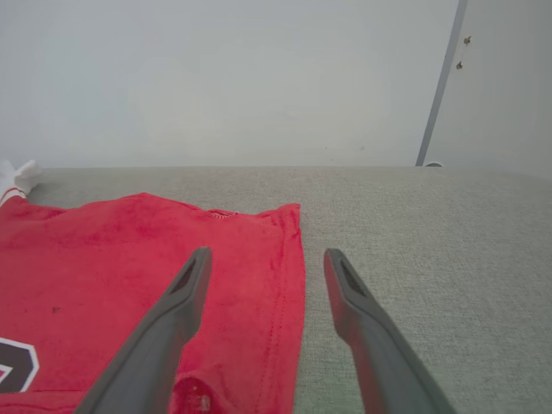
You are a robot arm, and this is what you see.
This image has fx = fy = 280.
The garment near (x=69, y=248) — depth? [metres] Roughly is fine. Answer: Roughly 0.23 m.
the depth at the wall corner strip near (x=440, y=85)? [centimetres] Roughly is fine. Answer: Roughly 48 cm.
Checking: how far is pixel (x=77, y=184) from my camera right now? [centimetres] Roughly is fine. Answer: Roughly 34 cm.
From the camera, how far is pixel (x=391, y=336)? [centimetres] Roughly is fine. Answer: Roughly 7 cm.
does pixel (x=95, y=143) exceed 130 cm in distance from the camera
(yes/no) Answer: No.
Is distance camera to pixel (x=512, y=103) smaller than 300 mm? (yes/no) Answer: No.
